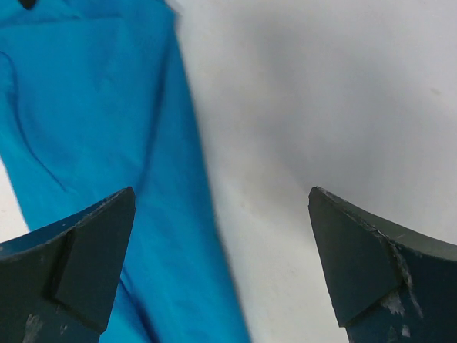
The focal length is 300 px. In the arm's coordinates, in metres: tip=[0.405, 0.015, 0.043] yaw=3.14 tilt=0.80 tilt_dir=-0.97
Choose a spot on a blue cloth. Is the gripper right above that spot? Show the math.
Blue cloth: pixel (89, 112)
Going straight down, the gripper lands at: (256, 168)
Error right in the image ≈ -0.130 m
Error up in the image ≈ 0.030 m
Image right, in the arm's axes = (cos(yaw), sin(yaw)) = (cos(3.14), sin(3.14)) = (-1.000, 0.002)
Image up, in the arm's axes = (-sin(yaw), cos(yaw)) = (-0.002, -1.000)
Move = error right × image right + error up × image up = -0.130 × (-1.000, 0.002) + 0.030 × (-0.002, -1.000) = (0.130, -0.030) m
New position = tip + move = (0.405, 0.015) + (0.130, -0.030) = (0.535, -0.015) m
Length of the move = √(0.130² + (-0.030)²) = 0.133 m
Lined up (within 0.02 m)? 0.133 ≥ 0.02, so no
